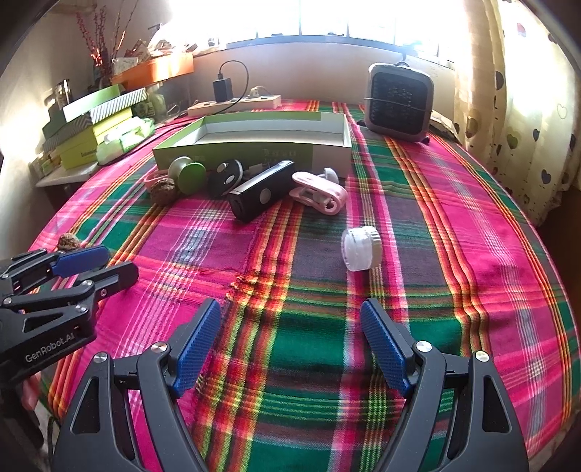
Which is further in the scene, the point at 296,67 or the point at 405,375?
the point at 296,67

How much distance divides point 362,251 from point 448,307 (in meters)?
0.073

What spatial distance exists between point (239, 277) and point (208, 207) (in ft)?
0.292

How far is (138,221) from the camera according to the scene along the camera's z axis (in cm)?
18.9

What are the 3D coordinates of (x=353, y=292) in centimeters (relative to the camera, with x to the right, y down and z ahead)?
(4.0, 3.0, 13.1)

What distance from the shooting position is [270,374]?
0.098 m

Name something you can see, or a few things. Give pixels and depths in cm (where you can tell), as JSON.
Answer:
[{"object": "pink clip", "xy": [320, 192], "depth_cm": 17.8}, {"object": "tabletop", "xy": [472, 254], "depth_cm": 14.4}, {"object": "power strip", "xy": [240, 106], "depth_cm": 48.1}, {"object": "small clear jar", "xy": [361, 249]}, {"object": "grey fan heater", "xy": [399, 100], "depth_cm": 27.3}, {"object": "open green-sided box", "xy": [254, 142], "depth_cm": 20.8}]

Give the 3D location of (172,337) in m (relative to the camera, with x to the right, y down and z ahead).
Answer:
(-0.046, 0.037, 0.075)

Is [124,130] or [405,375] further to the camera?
[124,130]

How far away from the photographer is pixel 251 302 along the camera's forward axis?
0.419 ft

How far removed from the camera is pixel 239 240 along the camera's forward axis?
0.539 ft

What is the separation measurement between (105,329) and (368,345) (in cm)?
17.1

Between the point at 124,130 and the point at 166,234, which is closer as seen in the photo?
the point at 166,234

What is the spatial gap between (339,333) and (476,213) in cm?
21.5

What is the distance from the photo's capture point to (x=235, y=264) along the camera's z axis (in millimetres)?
148

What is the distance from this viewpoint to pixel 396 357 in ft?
0.223

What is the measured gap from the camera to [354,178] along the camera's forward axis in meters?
0.223

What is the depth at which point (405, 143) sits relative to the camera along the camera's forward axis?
31.4 cm
